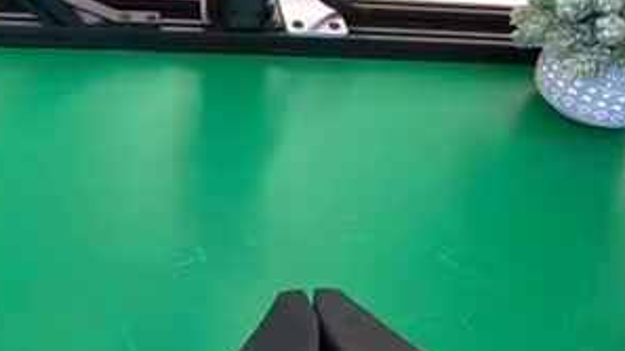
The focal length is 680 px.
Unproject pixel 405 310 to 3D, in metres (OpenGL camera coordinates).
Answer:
(0.051, -0.076, -0.385)

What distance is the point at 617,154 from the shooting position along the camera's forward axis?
0.536m

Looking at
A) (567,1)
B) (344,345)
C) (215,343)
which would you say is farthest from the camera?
(567,1)

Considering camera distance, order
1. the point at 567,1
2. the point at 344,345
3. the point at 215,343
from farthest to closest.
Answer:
the point at 567,1, the point at 215,343, the point at 344,345

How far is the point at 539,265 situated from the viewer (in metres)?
0.430

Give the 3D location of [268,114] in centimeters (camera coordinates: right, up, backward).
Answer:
(-3.4, 4.4, -50.6)

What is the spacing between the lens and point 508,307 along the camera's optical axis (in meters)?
0.399

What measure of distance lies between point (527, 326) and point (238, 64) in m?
0.298

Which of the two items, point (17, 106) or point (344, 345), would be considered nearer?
point (344, 345)

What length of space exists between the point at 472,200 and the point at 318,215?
10.8 cm

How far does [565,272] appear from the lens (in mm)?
430

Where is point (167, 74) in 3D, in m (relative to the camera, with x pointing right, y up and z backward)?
(-0.113, 0.077, -0.524)

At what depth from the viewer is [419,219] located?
0.446m

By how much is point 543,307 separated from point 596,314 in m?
0.031

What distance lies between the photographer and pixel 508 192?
18.93 inches

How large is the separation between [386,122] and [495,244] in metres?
0.131

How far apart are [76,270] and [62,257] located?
1.3 cm

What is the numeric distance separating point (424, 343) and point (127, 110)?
0.863ft

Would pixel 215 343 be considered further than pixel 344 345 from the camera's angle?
Yes

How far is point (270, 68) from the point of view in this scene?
554 mm

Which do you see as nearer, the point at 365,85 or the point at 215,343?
the point at 215,343

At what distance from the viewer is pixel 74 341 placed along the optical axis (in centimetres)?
33.0

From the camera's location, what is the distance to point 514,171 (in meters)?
0.499
